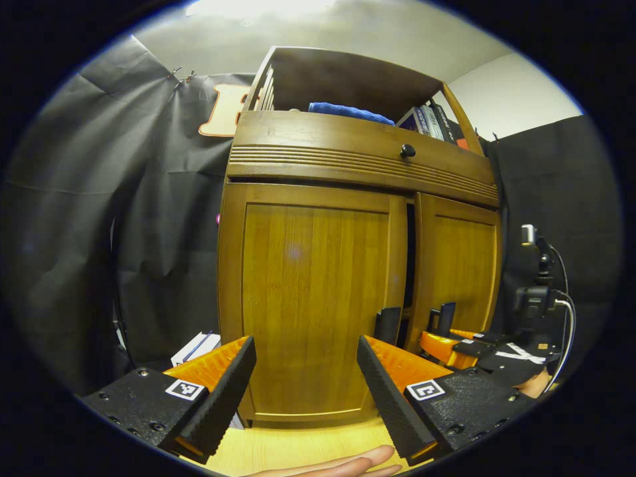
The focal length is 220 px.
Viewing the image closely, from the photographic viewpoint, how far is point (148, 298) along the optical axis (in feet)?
1.510

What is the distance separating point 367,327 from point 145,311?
61.4 centimetres

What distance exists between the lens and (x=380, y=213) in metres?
0.310

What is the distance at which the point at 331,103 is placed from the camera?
644 millimetres

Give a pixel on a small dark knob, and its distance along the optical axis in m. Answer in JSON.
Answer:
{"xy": [407, 150], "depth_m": 0.303}

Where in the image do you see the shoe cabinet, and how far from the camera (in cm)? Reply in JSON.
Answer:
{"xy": [348, 265], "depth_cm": 29.8}

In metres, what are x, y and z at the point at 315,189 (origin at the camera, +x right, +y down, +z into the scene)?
(-0.003, -0.079, 0.291)

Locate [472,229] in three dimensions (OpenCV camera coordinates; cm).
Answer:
(30.0, -2.2, 33.3)

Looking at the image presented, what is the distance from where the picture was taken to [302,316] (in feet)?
0.920

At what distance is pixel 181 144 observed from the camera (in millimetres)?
569

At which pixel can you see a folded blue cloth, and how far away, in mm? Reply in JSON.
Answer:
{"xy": [348, 111], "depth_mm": 337}

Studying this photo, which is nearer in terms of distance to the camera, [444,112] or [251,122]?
[251,122]

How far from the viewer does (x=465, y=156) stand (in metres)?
0.345

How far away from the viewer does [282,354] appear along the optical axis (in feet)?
0.893

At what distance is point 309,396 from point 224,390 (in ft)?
1.041

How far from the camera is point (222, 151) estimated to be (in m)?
0.621

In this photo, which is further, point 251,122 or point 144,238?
point 144,238

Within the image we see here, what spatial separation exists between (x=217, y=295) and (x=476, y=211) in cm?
48.7

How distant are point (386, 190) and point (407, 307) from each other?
0.721 ft

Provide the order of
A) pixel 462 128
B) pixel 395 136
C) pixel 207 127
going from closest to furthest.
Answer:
pixel 395 136 → pixel 462 128 → pixel 207 127
